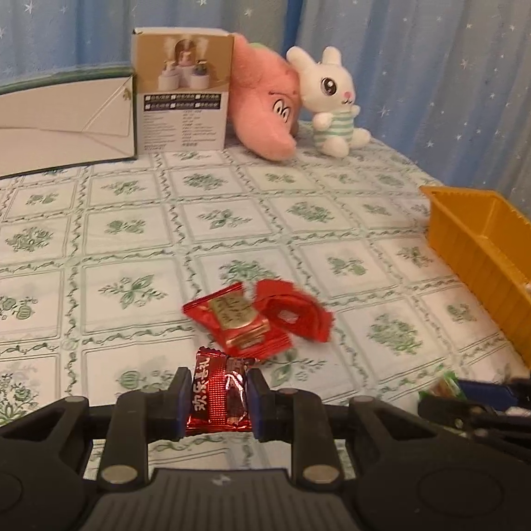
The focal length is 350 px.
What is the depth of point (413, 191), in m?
0.462
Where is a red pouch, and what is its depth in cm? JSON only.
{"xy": [289, 309], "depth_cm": 24.9}
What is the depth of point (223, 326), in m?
0.220
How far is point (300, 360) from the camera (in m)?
0.239
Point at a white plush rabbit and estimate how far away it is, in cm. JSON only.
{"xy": [328, 92], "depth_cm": 43.9}
